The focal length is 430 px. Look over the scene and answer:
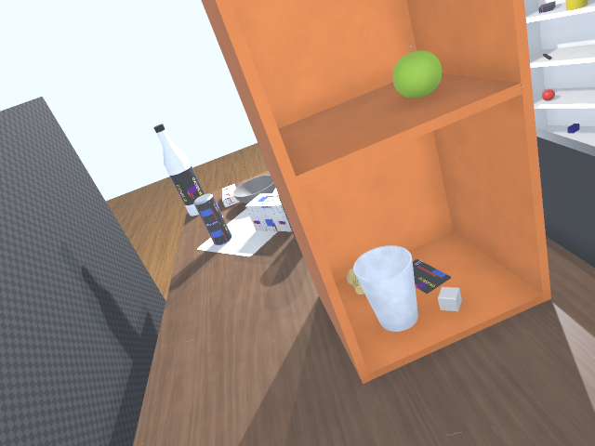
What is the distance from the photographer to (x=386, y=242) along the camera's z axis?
2.602ft

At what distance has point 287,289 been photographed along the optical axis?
857 millimetres

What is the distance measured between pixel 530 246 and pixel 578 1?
6.678 ft

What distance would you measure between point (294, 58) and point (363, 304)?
409mm

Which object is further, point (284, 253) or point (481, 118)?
point (284, 253)

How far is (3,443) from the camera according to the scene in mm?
747

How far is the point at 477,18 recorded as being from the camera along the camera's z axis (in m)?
0.501

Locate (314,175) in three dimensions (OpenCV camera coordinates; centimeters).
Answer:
(1.9, -5.2, 46.2)

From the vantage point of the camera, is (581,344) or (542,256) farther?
(542,256)

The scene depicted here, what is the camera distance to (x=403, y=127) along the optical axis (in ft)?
1.567

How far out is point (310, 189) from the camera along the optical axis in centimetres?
71.8

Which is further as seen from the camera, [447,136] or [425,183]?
[425,183]

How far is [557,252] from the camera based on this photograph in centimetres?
69.2

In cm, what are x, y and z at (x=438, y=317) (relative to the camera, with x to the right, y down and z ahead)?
(21.1, 14.1, 63.9)

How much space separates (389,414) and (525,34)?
1.541 feet

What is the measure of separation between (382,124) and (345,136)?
46mm

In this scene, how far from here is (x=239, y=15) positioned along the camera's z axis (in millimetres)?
596
